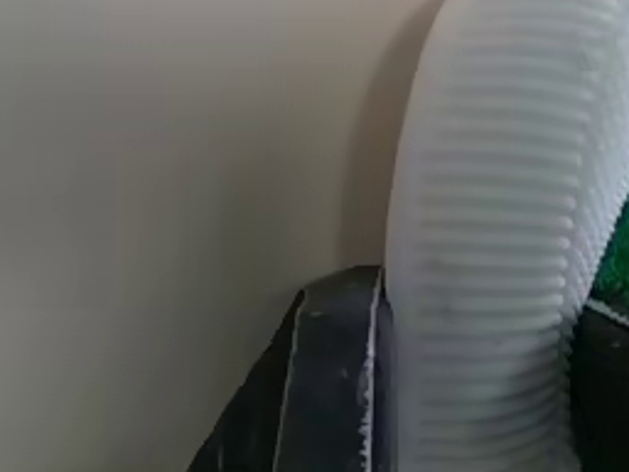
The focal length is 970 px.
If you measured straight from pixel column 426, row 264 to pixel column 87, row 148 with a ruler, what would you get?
1.3 inches
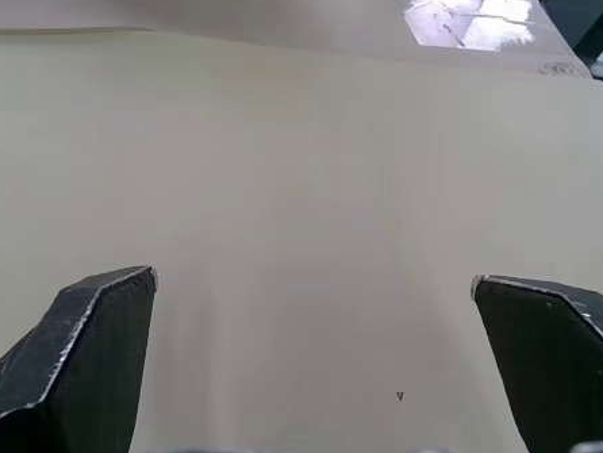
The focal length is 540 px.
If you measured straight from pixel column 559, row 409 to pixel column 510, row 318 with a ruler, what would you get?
0.7 inches
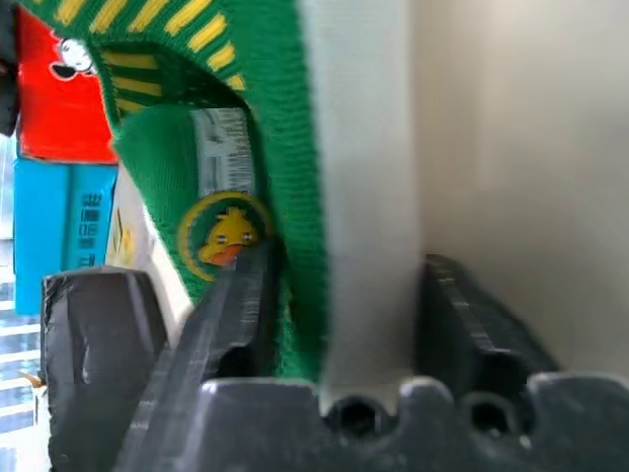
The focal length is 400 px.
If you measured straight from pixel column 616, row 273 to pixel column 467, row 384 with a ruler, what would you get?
1.6 inches
